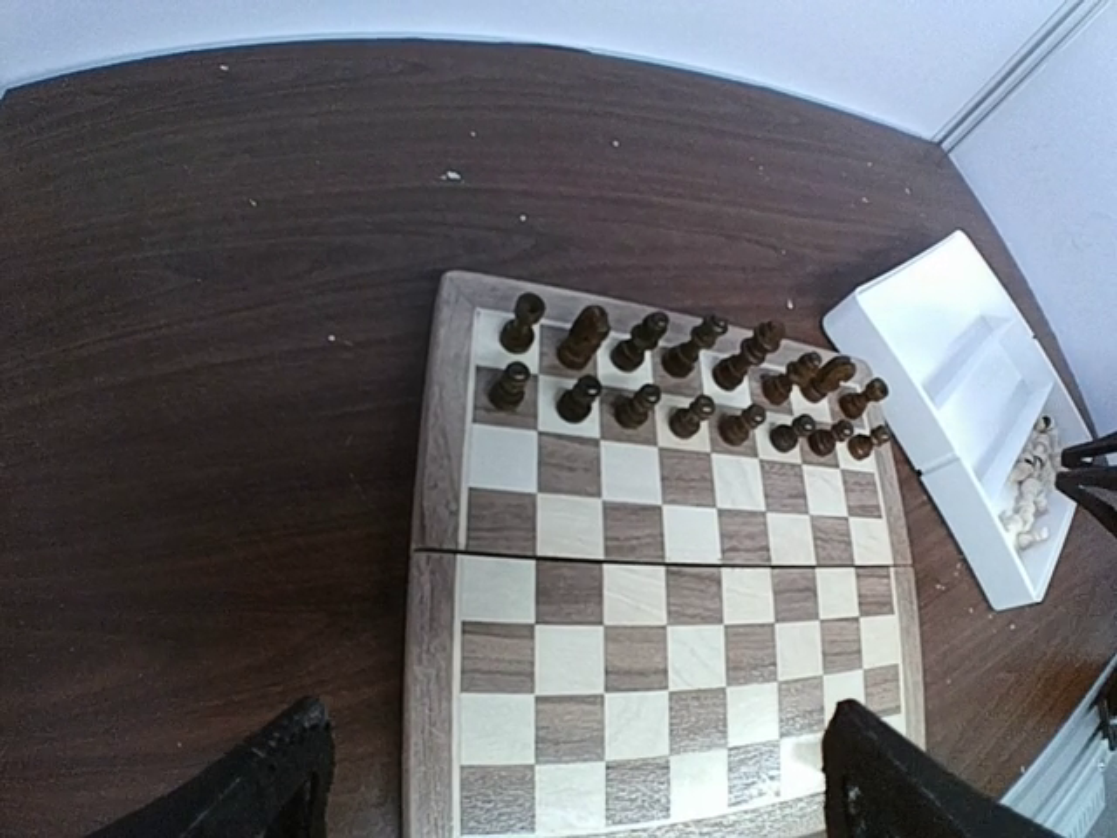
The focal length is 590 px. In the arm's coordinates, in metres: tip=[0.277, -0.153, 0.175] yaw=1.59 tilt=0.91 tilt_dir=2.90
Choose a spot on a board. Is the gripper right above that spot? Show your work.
Board: pixel (650, 610)
Where the gripper would land: (468, 712)
Error right in the image ≈ 0.079 m
Error up in the image ≈ 0.046 m
Image right, in the arm's axes = (cos(yaw), sin(yaw)) = (cos(1.59), sin(1.59)) = (-0.019, 1.000)
Image up, in the arm's axes = (-sin(yaw), cos(yaw)) = (-1.000, -0.019)
Move = error right × image right + error up × image up = 0.079 × (-0.019, 1.000) + 0.046 × (-1.000, -0.019) = (-0.048, 0.078) m
Goal = tip + move = (0.277, -0.153) + (-0.048, 0.078) = (0.229, -0.075) m
Distance to move = √((-0.048)² + 0.078²) = 0.092 m
Lined up (within 0.02 m)? 0.092 ≥ 0.02, so no
